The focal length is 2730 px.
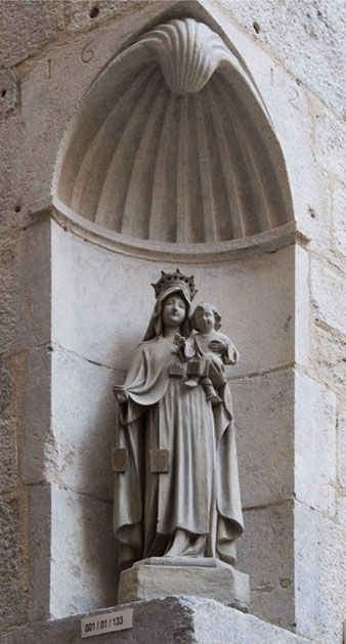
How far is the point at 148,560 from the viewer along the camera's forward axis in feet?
29.2

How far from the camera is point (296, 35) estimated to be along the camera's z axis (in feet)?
36.2

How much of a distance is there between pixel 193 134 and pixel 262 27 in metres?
0.52

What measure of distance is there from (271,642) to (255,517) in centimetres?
107

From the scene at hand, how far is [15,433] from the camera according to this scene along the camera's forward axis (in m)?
9.56

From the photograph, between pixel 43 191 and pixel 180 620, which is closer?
pixel 180 620

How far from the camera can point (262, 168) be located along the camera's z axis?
10434 millimetres

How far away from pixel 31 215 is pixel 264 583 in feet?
5.30

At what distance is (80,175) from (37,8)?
2.89 ft

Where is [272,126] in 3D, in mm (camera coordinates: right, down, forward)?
(375, -735, 10280)

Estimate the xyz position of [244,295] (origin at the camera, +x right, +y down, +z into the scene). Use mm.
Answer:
(272, -102, 10472)

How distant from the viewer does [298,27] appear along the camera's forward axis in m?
11.1

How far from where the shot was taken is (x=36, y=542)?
360 inches

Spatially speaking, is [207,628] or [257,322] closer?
[207,628]

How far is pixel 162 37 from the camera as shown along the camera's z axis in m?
9.95

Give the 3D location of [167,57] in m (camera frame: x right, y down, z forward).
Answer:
(-0.02, -0.96, 9.94)

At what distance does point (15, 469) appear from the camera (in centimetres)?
946

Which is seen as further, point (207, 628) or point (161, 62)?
point (161, 62)

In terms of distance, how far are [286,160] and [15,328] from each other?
4.12 ft

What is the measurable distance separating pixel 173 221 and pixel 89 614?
2.52 m

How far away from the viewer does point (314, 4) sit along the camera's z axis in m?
11.3
